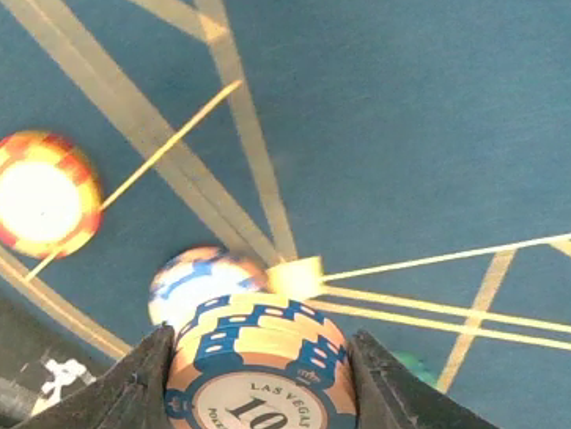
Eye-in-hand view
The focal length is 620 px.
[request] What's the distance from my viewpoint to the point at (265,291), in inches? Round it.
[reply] I'd say 8 in.
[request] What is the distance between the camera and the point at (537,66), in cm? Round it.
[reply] The depth is 17 cm.
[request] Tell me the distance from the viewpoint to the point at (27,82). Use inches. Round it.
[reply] 8 in from the camera.
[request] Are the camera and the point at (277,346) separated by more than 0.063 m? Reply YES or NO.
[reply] YES
